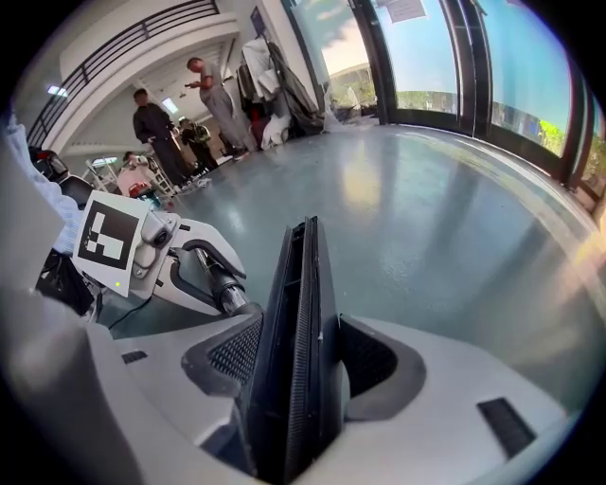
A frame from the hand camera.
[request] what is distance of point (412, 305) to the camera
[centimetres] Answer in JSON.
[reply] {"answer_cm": 13.8}
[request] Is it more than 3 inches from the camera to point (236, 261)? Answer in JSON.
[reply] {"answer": true}
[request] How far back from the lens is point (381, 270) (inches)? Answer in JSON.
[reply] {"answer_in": 7.1}
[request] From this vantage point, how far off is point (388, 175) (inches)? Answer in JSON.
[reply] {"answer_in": 13.6}
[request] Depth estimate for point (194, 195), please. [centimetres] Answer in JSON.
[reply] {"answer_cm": 98.0}
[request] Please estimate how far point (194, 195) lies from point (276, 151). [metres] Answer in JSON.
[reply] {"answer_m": 0.797}
